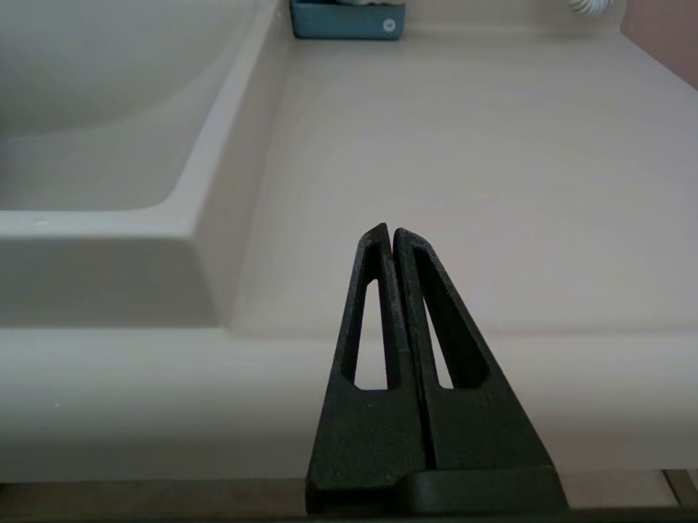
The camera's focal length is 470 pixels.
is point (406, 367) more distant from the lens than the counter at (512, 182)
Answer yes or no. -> no
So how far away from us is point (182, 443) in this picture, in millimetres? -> 215mm
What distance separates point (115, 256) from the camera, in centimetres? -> 20.4cm
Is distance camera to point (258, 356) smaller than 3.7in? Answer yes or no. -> no
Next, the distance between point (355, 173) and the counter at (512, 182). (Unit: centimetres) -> 11.1cm
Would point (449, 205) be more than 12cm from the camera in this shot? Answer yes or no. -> yes
